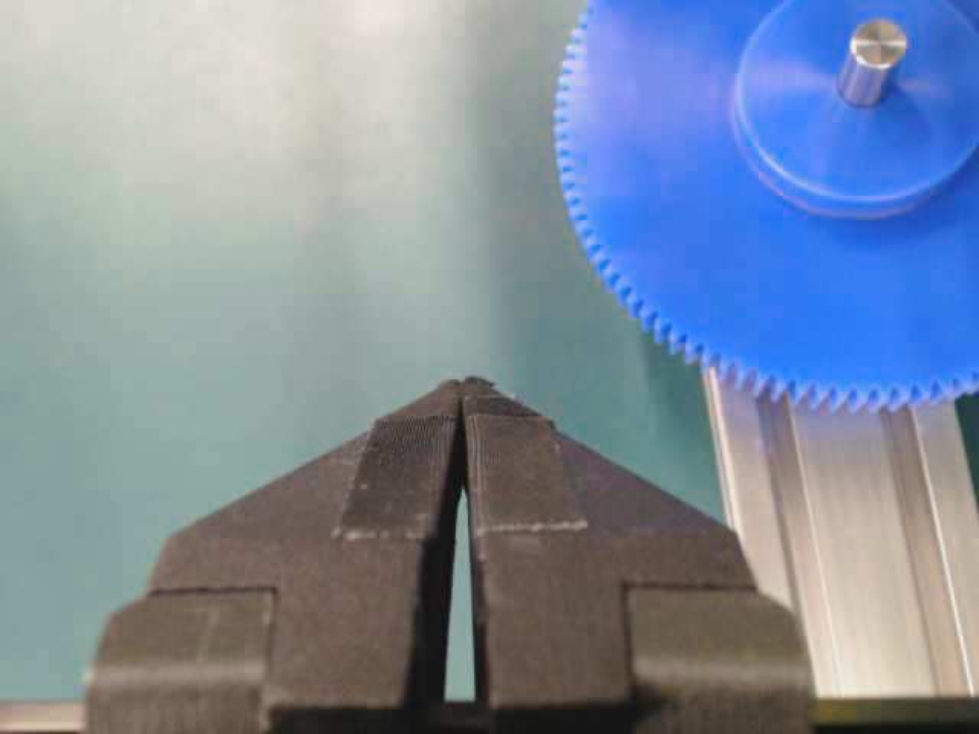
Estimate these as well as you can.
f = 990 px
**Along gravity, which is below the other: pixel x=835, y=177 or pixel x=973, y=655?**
Pixel x=973, y=655

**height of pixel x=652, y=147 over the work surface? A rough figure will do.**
Around 0.05 m

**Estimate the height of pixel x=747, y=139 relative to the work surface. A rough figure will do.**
Around 0.06 m

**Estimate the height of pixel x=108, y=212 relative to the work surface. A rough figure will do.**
Around 0.00 m

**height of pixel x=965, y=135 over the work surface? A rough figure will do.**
Around 0.06 m

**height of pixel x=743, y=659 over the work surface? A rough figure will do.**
Around 0.21 m

